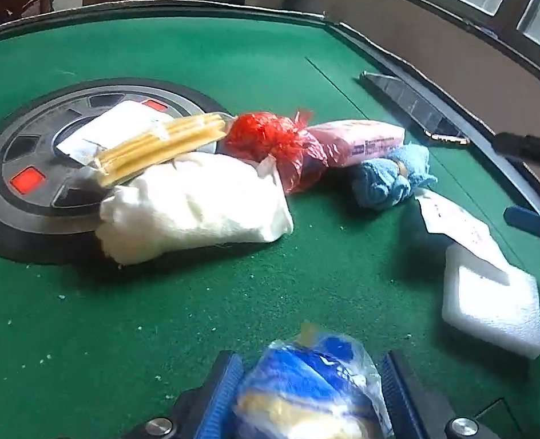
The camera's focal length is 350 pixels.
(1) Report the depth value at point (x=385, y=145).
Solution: ~260 mm
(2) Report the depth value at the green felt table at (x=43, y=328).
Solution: ~141 mm
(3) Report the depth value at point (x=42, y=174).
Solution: ~211 mm
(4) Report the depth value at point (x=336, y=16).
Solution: ~1655 mm
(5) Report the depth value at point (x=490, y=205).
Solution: ~303 mm
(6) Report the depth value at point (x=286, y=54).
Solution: ~466 mm
